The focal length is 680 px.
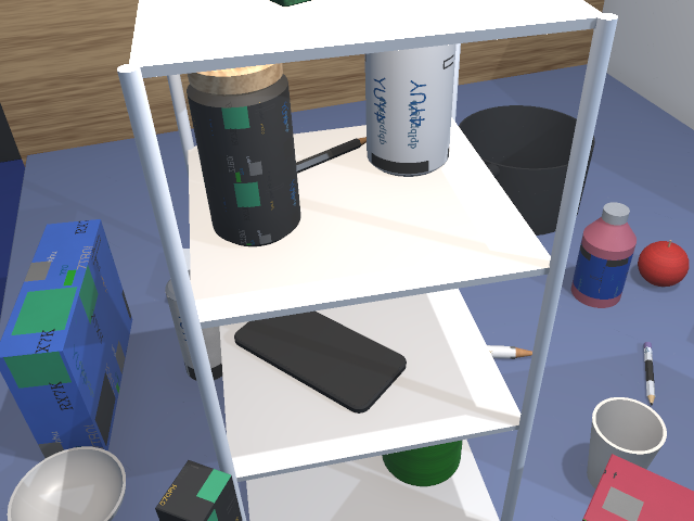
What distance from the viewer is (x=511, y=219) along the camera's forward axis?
0.477 metres

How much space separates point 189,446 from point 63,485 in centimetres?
12.8

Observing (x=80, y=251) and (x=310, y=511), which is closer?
(x=310, y=511)

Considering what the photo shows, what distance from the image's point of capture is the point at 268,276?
0.437m

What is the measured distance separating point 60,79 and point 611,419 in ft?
3.410

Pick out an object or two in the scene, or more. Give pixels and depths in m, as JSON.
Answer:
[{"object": "box", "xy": [68, 339], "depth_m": 0.641}, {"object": "bottle", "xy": [604, 258], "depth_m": 0.826}, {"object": "pencil", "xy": [330, 154], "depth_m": 0.546}, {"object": "cup", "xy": [625, 432], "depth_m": 0.668}]

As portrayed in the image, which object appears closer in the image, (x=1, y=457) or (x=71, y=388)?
(x=71, y=388)

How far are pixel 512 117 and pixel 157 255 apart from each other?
1.958 ft

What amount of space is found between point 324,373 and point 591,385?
0.363m

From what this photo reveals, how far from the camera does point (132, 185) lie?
1154 millimetres

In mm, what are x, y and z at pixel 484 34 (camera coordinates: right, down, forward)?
(67, -110, 329)

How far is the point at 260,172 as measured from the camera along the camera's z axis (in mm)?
422

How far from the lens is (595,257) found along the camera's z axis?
2.728 ft

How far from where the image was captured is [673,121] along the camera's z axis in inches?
49.75

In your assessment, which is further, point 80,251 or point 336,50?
point 80,251

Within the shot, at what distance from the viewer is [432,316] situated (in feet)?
2.077

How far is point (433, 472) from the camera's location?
25.94 inches

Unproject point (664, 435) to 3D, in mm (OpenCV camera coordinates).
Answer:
(289, 159, 616)
